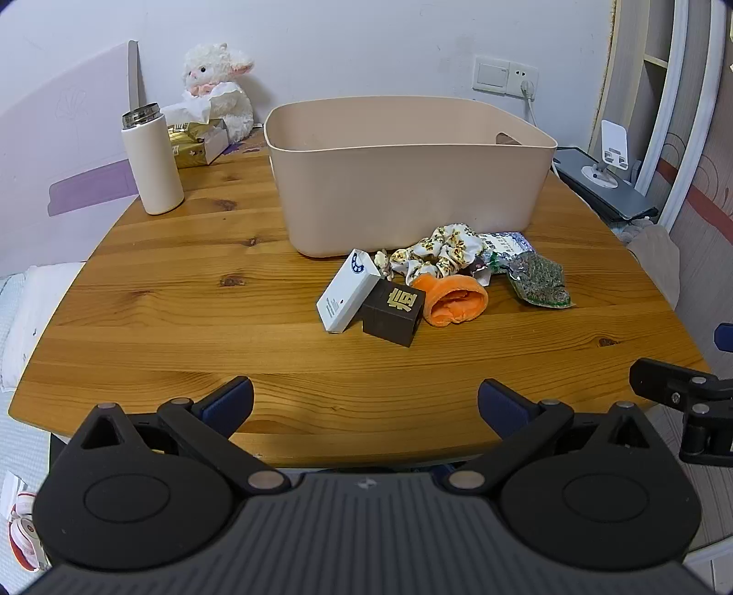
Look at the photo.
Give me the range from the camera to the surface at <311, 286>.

approximately 30.4 cm

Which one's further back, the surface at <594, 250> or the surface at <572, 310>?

the surface at <594, 250>

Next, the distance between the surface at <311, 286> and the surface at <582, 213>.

approximately 40.4 cm

